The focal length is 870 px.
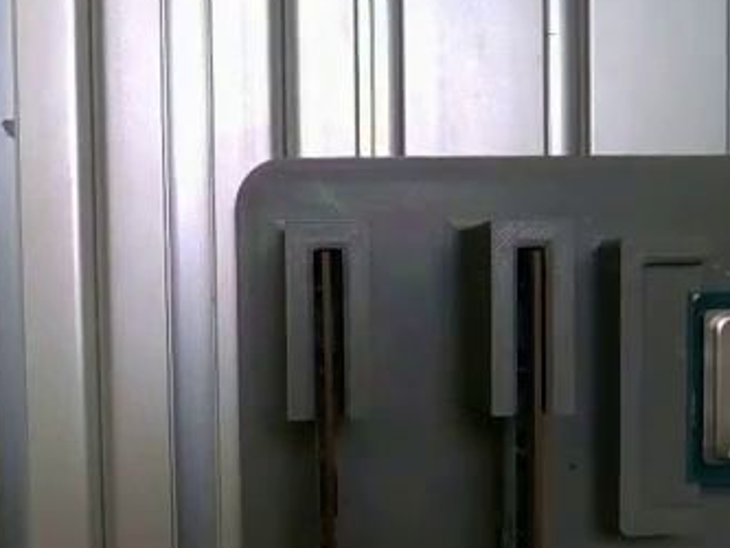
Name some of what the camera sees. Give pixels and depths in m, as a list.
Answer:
- ram (329, 448): 0.157 m
- grey slotted holder (426, 248): 0.173 m

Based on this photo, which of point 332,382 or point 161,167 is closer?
point 332,382

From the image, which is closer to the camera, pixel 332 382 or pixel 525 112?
pixel 332 382

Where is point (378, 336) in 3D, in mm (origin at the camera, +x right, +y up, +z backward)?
(2, -12, -171)

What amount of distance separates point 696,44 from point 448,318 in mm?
80

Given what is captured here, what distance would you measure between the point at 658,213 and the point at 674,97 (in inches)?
1.12

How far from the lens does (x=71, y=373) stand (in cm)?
17.4

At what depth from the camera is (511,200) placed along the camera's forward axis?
0.576 feet

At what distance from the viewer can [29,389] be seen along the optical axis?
173mm

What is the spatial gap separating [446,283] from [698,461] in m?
0.060

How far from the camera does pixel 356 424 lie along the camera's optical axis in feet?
0.559

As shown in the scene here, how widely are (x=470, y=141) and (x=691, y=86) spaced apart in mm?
48

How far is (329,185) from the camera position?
0.563ft

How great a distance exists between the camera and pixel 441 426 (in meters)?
0.173

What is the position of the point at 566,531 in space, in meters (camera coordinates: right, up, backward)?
(0.041, -0.052, -0.176)

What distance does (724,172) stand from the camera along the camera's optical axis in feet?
0.599

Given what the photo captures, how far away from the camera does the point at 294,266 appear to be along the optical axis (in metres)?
0.153
